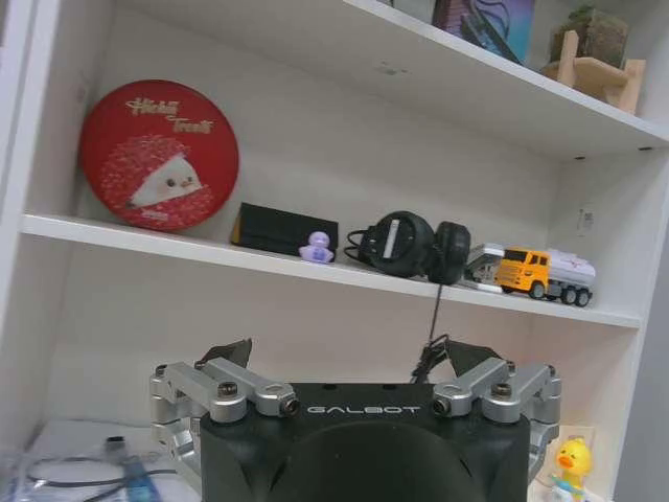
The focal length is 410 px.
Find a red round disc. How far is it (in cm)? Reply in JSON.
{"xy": [159, 154], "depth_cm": 58.9}
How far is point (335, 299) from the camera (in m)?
0.792
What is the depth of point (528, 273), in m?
0.731
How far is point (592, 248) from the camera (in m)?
0.866
